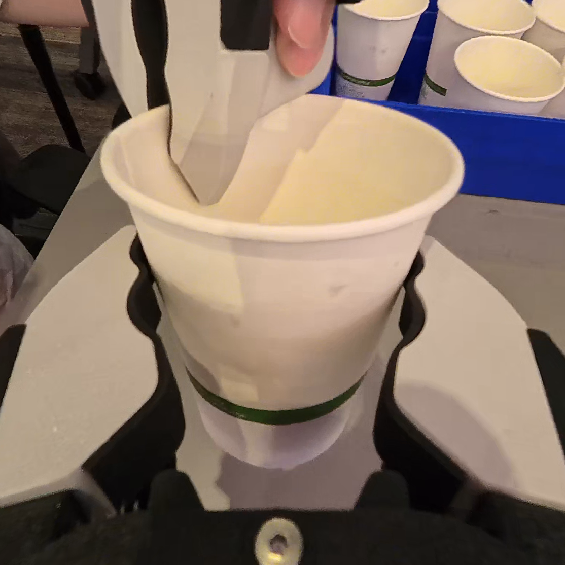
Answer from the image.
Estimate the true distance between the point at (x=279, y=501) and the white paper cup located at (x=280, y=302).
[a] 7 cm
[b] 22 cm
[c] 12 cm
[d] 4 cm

[b] 22 cm

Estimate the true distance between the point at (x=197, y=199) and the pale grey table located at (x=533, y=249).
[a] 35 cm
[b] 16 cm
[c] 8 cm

[a] 35 cm

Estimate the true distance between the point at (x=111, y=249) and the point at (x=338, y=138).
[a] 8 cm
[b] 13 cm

[a] 8 cm

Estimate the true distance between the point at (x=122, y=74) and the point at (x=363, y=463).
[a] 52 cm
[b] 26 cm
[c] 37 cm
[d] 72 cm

[b] 26 cm

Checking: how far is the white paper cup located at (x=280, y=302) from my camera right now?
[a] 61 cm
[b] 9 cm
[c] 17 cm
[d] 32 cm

[b] 9 cm

